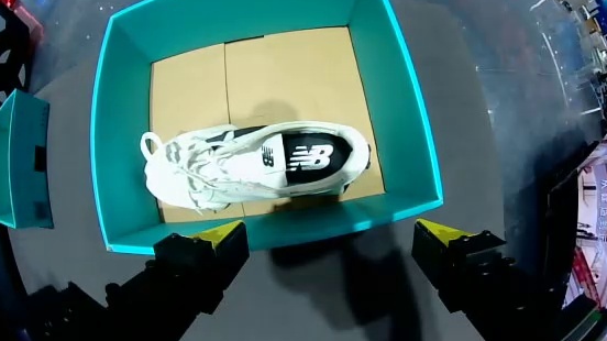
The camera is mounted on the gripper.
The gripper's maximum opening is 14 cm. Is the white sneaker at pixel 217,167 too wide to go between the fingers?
nope

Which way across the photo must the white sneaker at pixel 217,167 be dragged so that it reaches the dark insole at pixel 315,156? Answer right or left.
right

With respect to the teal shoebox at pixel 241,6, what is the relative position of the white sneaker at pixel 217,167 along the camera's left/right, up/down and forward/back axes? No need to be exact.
left 0 cm, down 21 cm, back 3 cm

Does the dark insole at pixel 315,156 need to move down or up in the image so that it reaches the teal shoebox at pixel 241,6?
up

